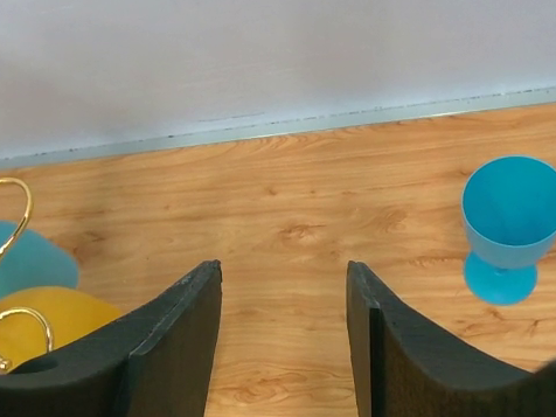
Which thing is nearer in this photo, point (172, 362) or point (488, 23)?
point (172, 362)

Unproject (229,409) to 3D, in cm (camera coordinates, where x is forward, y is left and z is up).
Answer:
(54.8, 5.2, -21.8)

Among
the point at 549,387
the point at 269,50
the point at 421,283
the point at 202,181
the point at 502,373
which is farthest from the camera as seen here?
the point at 202,181

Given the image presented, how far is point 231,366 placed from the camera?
0.570 metres

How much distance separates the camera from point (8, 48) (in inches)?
25.02

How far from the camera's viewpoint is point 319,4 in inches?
21.43

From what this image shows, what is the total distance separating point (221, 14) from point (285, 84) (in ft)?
0.439

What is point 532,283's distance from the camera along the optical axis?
1.681ft

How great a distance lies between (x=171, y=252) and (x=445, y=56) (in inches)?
16.73

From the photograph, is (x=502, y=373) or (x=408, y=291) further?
(x=408, y=291)

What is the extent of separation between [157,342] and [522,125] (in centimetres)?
61.9

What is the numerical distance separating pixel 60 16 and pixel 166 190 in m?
0.252

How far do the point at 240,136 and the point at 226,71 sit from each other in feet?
0.353

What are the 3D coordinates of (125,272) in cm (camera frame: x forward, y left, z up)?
(66.9, 19.9, -8.4)

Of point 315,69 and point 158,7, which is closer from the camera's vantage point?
point 158,7

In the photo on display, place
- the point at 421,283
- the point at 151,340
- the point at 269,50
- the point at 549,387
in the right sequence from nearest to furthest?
1. the point at 549,387
2. the point at 151,340
3. the point at 421,283
4. the point at 269,50

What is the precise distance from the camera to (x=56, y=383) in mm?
62

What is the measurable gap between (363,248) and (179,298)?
0.493m

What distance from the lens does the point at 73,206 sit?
750 millimetres

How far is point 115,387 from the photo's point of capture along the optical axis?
0.068 meters

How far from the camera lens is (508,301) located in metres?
0.512

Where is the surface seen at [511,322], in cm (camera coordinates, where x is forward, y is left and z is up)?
(50.4, -24.0, -11.8)

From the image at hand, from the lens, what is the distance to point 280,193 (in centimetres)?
65.7
